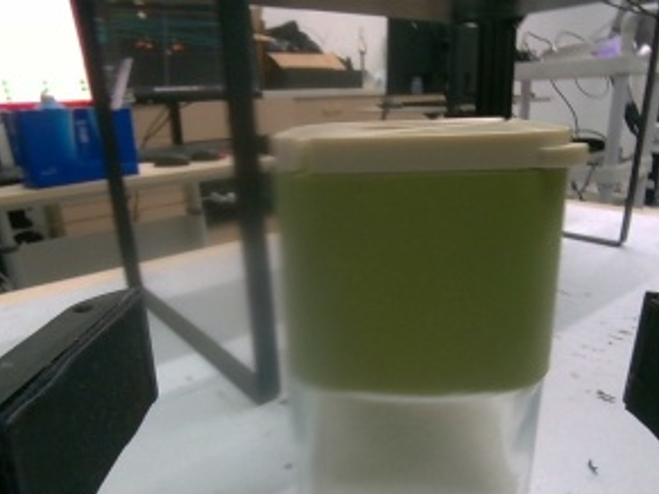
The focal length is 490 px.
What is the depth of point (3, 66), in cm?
131.4
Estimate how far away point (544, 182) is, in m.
0.088
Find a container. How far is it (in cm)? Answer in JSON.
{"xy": [422, 200], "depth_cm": 8.9}
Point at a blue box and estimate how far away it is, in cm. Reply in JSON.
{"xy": [53, 134], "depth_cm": 107.3}
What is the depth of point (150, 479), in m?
0.186
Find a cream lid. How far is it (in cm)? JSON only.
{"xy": [476, 143], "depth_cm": 8.5}
